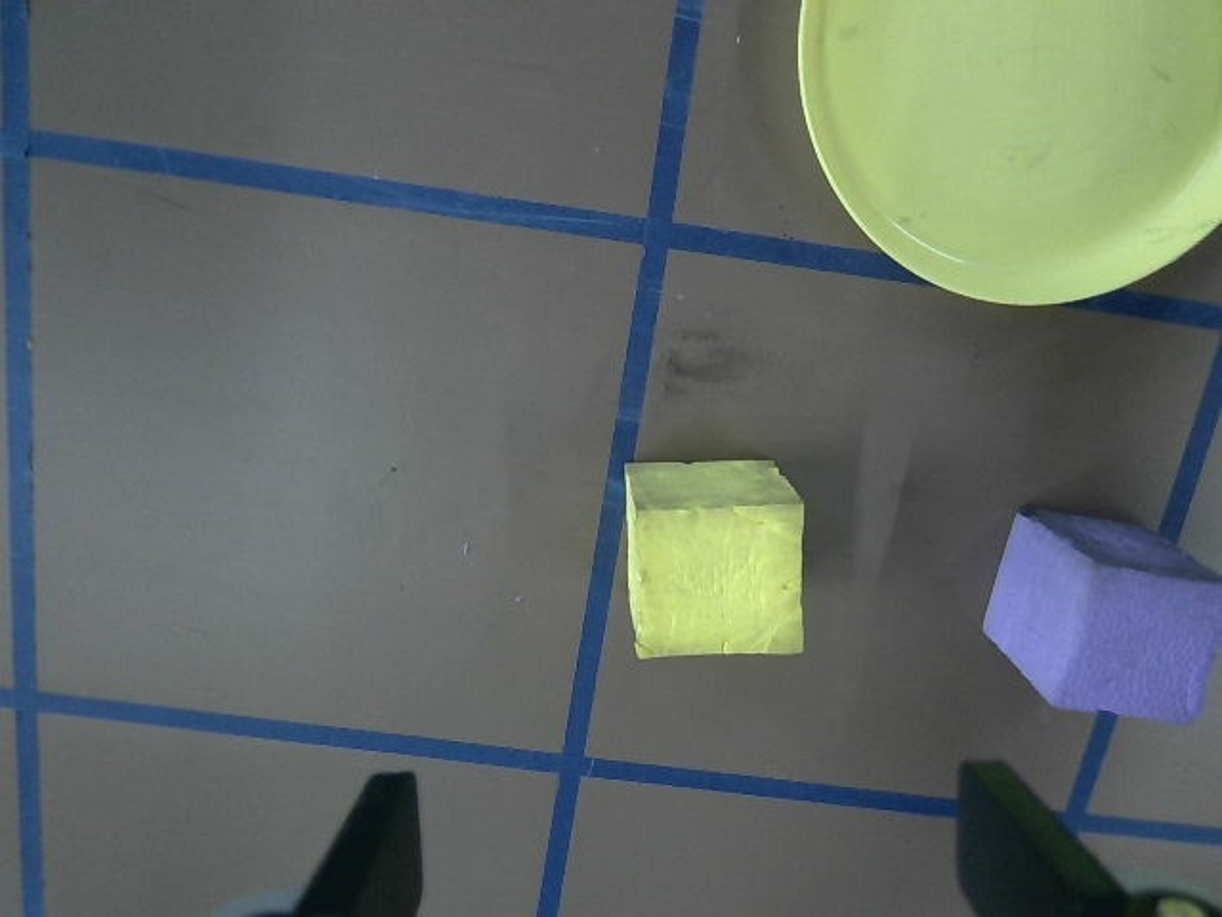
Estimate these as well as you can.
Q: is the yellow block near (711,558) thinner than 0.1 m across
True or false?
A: true
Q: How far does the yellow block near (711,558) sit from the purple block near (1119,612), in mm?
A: roughly 150 mm
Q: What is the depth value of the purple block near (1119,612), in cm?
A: The camera is 31.9 cm from the purple block near (1119,612).
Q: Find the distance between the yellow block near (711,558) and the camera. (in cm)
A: Roughly 31.7 cm.
